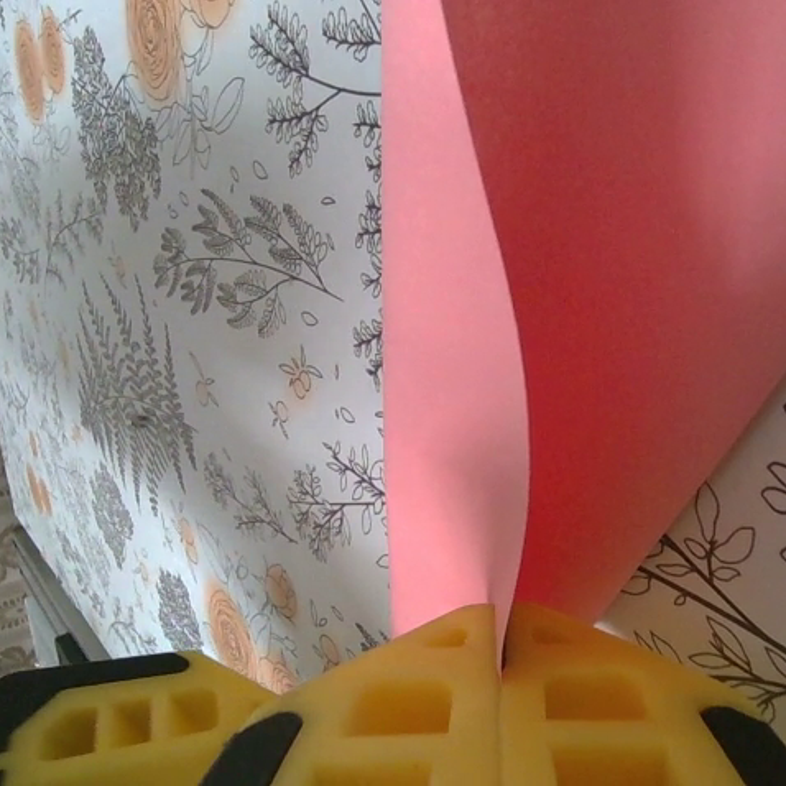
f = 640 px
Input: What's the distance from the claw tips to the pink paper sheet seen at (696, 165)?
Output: 2.7 inches, roughly.
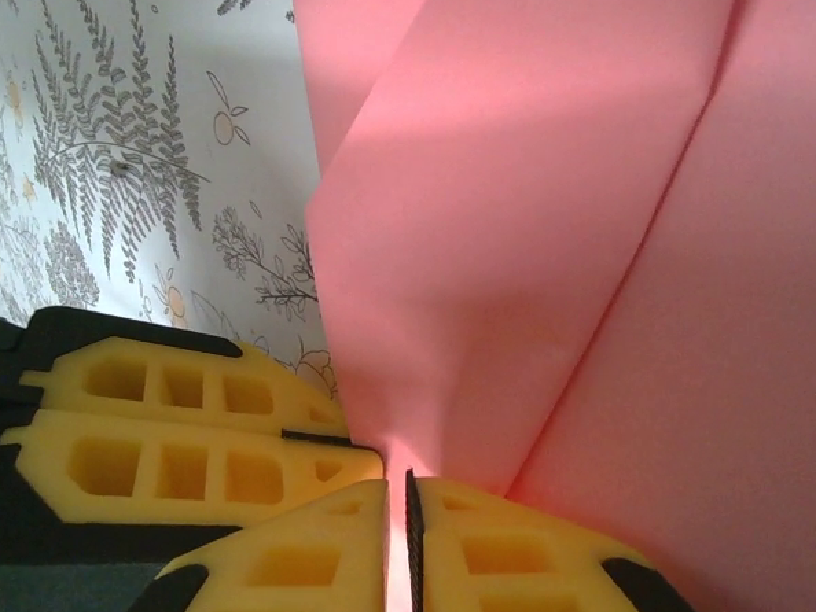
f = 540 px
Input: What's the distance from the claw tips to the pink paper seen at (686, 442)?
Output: 1.8 inches, roughly.
